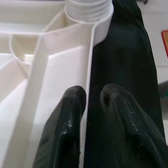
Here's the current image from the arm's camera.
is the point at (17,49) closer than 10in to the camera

yes

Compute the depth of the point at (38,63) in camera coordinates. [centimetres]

16.4

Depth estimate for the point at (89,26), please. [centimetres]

16.3

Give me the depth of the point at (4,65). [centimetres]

14.6

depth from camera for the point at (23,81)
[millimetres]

170

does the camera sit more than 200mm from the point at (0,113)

no

